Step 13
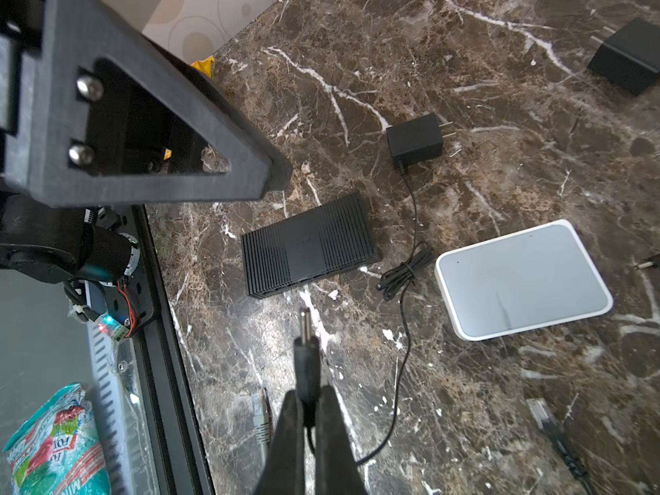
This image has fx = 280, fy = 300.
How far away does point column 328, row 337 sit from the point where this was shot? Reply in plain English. Point column 328, row 337 sits about 27.5 centimeters away.
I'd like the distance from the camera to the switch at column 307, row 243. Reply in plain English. Looks like 28.1 centimeters.
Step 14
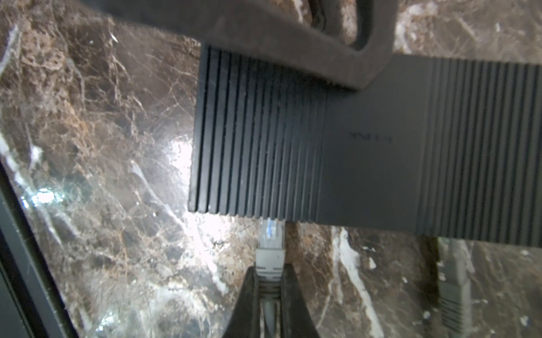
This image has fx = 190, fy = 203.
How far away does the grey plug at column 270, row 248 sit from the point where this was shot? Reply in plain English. Somewhere near 8.3 centimeters.
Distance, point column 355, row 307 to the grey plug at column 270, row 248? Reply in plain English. 6.0 centimeters or so.
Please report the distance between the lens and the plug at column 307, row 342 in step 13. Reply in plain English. About 8.6 centimeters from the camera.
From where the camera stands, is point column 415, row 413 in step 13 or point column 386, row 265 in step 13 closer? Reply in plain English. Point column 415, row 413 in step 13, it seems.
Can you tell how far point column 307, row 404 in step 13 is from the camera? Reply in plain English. Its depth is about 8.6 centimeters.
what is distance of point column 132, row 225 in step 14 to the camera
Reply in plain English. Looks like 10.2 centimeters.
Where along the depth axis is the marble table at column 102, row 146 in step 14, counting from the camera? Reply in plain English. About 10.2 centimeters.
